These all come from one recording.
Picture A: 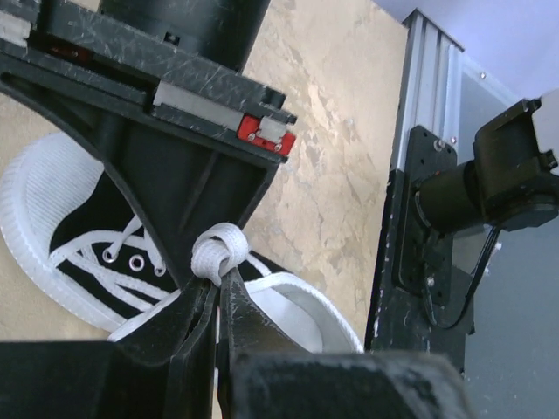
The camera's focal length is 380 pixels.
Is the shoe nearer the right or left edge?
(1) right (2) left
(2)
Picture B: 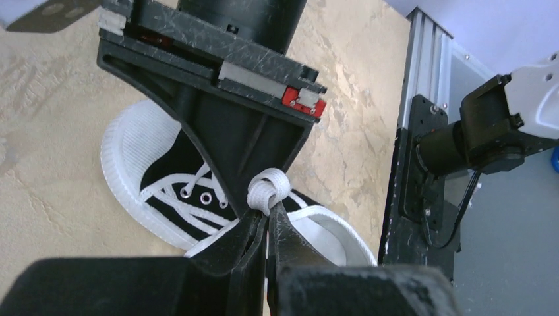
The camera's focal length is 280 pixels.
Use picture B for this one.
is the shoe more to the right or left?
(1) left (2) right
(1)
